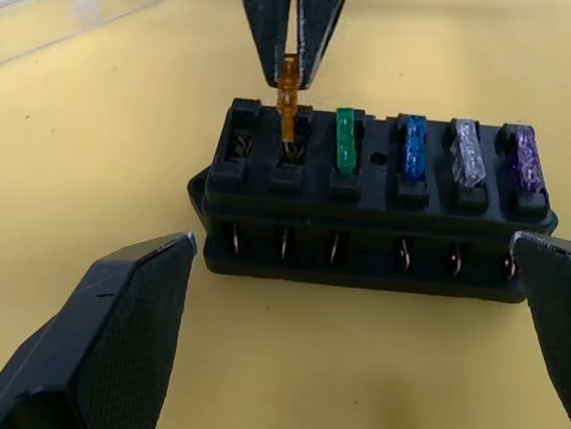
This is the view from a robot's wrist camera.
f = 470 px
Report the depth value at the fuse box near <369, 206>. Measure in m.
0.122 meters

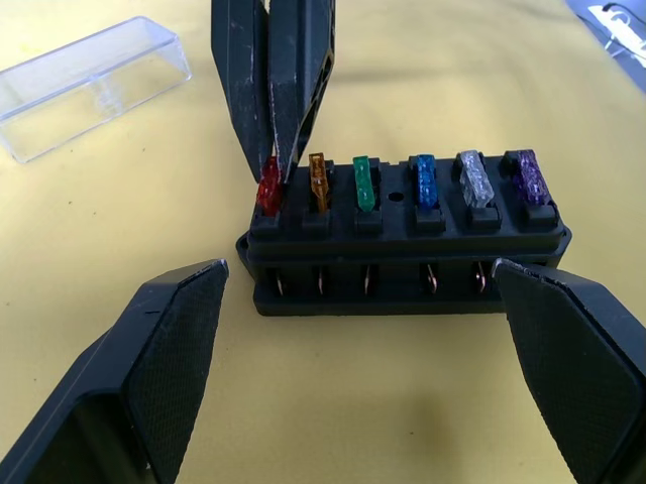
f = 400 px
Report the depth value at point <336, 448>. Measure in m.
0.105 meters

